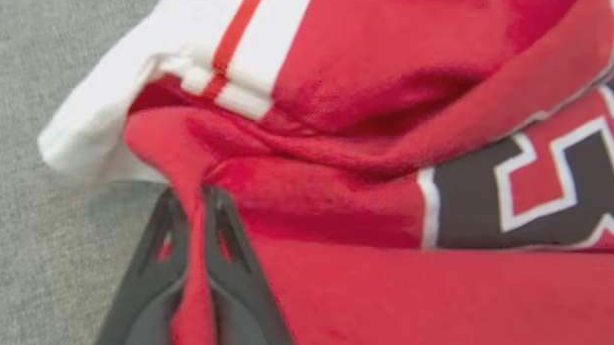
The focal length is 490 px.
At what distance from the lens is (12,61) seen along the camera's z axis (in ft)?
0.529

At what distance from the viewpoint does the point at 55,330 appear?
11.6 centimetres

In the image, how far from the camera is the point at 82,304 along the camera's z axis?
0.398ft

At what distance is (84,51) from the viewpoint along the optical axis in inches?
6.70

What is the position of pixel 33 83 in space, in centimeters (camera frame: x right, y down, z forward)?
(-9.8, -3.3, 15.8)

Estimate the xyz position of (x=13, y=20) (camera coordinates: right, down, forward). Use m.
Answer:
(-0.118, -0.063, 0.174)

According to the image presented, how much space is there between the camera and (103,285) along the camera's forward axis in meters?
0.125

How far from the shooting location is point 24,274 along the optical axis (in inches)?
4.78

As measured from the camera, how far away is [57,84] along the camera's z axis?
159mm

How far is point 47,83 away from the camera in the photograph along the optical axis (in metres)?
0.159

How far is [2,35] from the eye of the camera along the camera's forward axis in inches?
6.65
